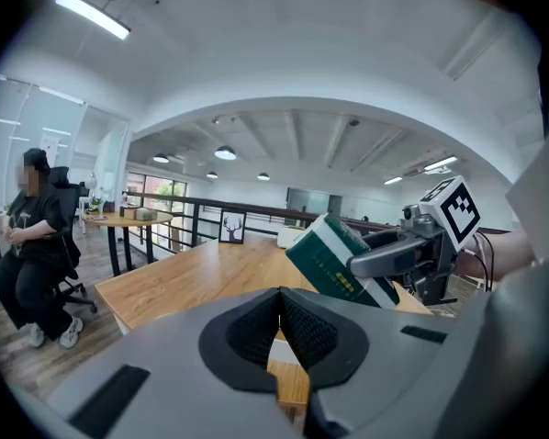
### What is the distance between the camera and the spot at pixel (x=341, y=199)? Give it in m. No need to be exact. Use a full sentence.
From the viewpoint of this photo, the spot at pixel (x=341, y=199) is 6.28 meters away.

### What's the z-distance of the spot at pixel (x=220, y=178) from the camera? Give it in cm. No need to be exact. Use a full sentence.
The range from the camera to the spot at pixel (x=220, y=178) is 702 centimeters.

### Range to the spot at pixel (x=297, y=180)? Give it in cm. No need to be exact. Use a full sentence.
The camera sees the spot at pixel (x=297, y=180) at a depth of 643 centimeters.

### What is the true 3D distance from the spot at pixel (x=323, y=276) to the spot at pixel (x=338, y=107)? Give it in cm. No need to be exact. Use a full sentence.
The segment joining the spot at pixel (x=323, y=276) and the spot at pixel (x=338, y=107) has a length of 170 centimeters.

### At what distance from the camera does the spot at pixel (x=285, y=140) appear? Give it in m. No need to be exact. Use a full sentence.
Along the camera's viewing axis, the spot at pixel (x=285, y=140) is 4.71 meters out.

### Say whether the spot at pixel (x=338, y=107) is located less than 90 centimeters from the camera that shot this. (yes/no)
no

